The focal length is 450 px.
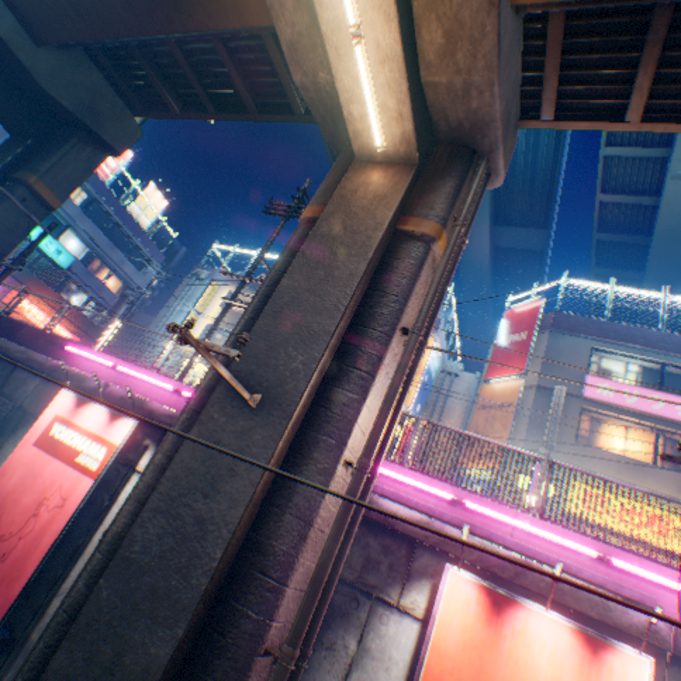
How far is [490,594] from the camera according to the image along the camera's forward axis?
22.9 ft

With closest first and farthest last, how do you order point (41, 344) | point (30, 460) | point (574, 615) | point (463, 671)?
point (463, 671)
point (574, 615)
point (30, 460)
point (41, 344)

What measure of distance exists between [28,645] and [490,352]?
21263 millimetres

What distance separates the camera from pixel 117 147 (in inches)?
637

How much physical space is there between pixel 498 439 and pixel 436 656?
14359mm

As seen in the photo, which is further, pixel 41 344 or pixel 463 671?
pixel 41 344

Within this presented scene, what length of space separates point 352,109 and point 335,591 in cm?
902

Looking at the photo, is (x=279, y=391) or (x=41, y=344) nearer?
(x=279, y=391)

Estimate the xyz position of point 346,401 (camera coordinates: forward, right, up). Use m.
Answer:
(7.32, 0.10, -0.94)

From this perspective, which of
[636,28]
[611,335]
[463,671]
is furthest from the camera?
[611,335]

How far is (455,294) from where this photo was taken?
152ft

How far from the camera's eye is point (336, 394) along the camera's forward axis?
7398 millimetres

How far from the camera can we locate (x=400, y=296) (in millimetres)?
8159

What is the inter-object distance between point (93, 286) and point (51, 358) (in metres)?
27.9

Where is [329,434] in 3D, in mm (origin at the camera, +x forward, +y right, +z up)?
(7100, -161, -1401)

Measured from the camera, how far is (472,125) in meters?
9.07

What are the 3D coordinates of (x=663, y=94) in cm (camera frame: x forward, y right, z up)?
(923, 691, 528)

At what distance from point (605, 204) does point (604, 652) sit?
29.8 metres

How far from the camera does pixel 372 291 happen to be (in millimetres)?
8288

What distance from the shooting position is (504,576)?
746 centimetres

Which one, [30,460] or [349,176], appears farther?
[30,460]

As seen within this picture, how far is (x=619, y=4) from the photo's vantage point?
713 centimetres

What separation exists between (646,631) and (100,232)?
40.4m
